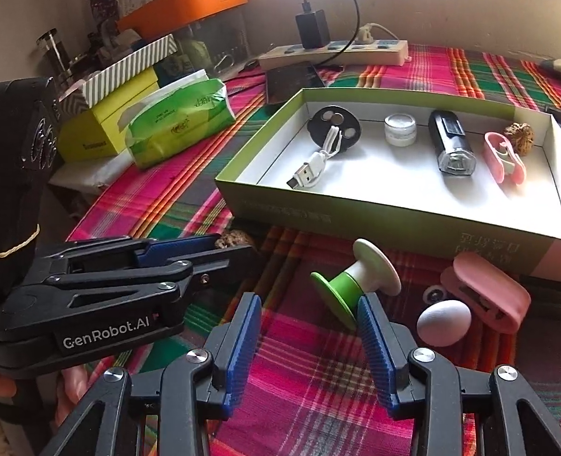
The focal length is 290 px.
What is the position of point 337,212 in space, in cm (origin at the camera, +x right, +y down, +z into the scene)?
(3.1, -0.9, 15.5)

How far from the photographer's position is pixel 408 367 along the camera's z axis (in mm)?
70

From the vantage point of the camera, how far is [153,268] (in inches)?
4.65

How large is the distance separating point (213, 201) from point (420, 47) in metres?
0.463

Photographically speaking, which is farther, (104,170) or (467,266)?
(104,170)

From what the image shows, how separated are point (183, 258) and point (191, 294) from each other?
0.023 meters

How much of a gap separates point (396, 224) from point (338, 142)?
10.7 centimetres

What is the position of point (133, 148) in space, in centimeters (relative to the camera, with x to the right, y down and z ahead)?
(-17.3, -9.2, 29.7)

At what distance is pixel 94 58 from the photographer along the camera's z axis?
2.245ft

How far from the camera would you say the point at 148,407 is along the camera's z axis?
64mm

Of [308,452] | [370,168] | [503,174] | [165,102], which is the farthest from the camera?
[165,102]

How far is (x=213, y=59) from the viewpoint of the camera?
0.519 meters

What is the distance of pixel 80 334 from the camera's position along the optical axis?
0.237 feet

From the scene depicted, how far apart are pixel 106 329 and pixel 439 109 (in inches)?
10.64

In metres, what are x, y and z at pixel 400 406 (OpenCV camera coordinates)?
(0.030, 0.047, 0.061)

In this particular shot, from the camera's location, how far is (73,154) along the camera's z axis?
0.471 metres

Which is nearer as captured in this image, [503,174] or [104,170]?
[503,174]

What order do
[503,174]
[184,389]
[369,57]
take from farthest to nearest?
[369,57]
[503,174]
[184,389]

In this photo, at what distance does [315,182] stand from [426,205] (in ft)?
0.269

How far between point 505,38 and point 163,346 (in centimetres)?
66.9

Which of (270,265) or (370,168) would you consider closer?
(270,265)

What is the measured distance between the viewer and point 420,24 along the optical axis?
1.322 ft

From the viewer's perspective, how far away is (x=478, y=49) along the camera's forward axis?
37.5cm
